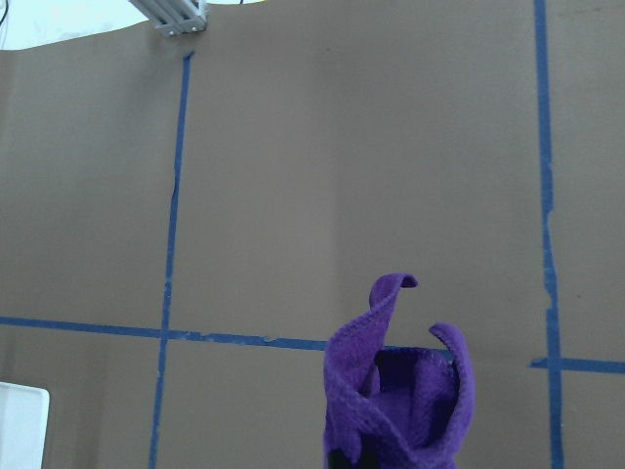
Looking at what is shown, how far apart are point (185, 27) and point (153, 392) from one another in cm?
43.8

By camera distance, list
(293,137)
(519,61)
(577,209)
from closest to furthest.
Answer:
1. (577,209)
2. (519,61)
3. (293,137)

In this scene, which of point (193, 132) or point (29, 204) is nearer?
point (193, 132)

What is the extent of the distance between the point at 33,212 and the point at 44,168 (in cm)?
6.2

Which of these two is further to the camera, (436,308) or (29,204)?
(29,204)

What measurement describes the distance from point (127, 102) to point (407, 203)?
39.3cm

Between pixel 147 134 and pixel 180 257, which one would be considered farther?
pixel 147 134

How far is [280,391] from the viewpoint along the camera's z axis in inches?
17.94

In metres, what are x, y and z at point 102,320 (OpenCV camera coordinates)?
(-0.255, 0.106, 0.545)

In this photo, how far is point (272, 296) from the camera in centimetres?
47.7

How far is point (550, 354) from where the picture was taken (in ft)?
1.255

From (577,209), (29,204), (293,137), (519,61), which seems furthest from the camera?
(29,204)

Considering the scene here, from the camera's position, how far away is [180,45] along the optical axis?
57.8 cm

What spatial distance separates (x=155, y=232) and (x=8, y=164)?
0.289 metres

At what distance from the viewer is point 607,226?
38.5 cm

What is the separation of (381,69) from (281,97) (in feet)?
0.379

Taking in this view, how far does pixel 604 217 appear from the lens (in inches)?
15.22

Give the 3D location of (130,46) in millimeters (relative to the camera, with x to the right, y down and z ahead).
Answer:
(-246, -251, 606)

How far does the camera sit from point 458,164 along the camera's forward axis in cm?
43.6

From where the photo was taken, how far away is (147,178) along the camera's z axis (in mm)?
559

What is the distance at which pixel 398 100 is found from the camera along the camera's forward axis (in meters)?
0.468

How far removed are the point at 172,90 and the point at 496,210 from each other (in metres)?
0.411

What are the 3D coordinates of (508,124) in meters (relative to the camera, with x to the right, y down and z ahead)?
(0.184, -0.103, 0.427)
